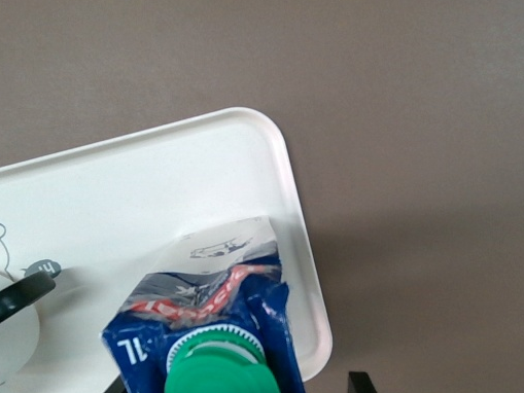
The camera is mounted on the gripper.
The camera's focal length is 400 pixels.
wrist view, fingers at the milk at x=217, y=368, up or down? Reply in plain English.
Shift up, then it points at the milk at x=217, y=368.
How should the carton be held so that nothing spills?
Upright, without squeezing it hard
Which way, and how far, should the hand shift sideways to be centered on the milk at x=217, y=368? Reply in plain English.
For the milk at x=217, y=368: 0.6 centimetres to the left.
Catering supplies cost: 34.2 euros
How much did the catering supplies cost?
The catering supplies cost 34.2 euros.
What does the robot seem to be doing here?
Handling a carton over a tray
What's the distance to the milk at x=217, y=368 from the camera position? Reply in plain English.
The depth is 11.1 centimetres.
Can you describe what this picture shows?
A blue and white carton with a green cap is seen from above at a white tray on a brownish-grey surface, with part of a white object with a black handle at the left edge.
